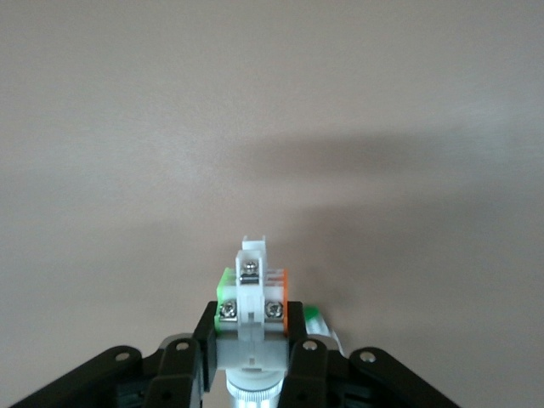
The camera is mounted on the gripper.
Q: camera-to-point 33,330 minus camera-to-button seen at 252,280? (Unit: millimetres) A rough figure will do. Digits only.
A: 157
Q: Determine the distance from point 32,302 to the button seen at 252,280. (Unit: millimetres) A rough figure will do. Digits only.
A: 259
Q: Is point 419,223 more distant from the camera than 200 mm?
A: Yes.
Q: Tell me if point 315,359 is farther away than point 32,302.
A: No.
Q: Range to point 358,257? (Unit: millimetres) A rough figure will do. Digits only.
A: 272
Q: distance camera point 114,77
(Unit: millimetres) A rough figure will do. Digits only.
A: 253
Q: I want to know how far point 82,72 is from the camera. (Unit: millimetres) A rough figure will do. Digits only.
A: 253
